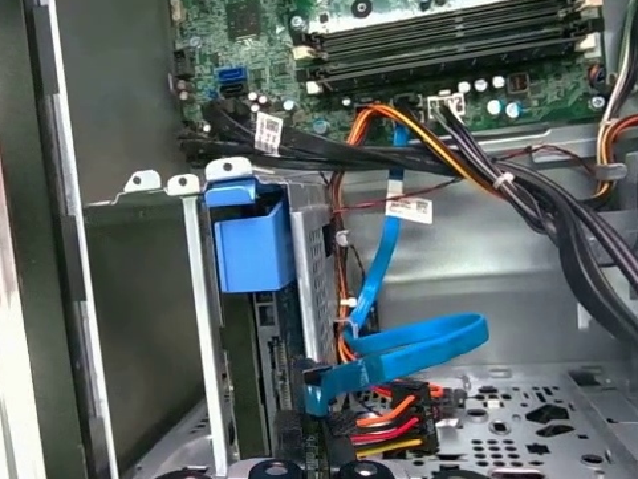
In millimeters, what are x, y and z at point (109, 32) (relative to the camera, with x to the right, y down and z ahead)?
(-102, -100, 246)

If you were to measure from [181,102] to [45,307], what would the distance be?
0.183 m

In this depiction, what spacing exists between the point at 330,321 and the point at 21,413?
11.94 inches

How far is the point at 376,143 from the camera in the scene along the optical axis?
30.7 cm

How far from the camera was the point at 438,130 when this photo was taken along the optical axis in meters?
0.285

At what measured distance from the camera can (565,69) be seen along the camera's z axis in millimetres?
294

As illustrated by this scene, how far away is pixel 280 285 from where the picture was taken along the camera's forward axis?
18.7 cm

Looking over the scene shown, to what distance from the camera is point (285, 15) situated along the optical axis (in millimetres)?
316

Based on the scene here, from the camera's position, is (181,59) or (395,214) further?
(181,59)

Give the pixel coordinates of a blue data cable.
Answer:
(399,345)

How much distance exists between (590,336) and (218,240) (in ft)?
0.797

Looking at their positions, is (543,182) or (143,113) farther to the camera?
(143,113)

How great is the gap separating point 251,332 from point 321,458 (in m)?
0.065

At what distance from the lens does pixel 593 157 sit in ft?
0.985

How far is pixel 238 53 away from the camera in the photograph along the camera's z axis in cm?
32.3

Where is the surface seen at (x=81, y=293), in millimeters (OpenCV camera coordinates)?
(-88, 20, 188)

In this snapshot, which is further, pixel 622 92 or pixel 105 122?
pixel 622 92

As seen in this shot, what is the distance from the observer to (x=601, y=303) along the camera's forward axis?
20.2cm
